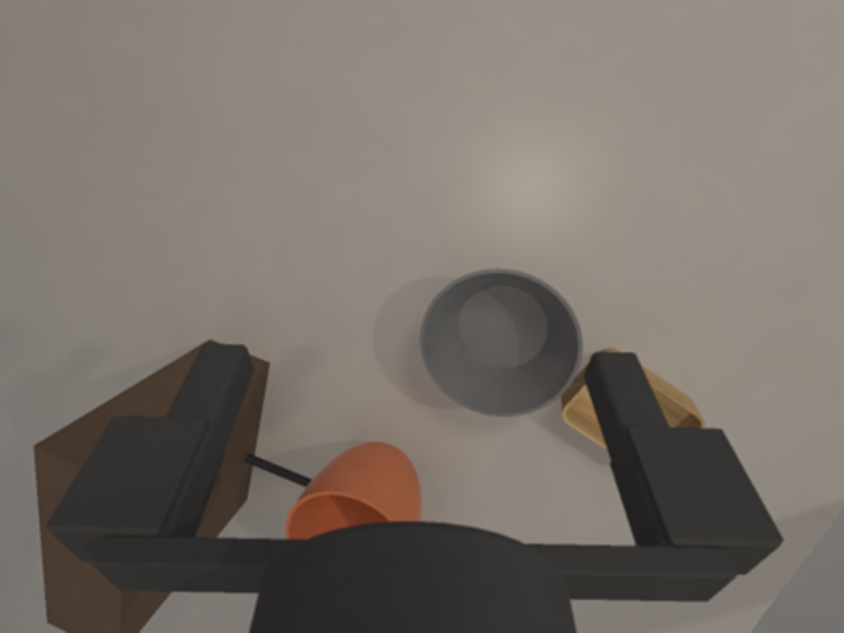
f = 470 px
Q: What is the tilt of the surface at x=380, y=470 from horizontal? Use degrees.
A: 84°.
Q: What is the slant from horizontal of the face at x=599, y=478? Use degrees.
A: 0°.
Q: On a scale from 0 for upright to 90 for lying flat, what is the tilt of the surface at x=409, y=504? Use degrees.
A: 4°.
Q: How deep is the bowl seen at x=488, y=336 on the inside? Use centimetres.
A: 2.9 centimeters.
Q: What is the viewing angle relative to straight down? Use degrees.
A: 24°.
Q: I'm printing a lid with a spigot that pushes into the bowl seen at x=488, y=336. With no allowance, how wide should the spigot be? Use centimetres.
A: 8.6 centimeters.
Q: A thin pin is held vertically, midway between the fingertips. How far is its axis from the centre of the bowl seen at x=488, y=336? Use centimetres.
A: 4.8 centimeters.
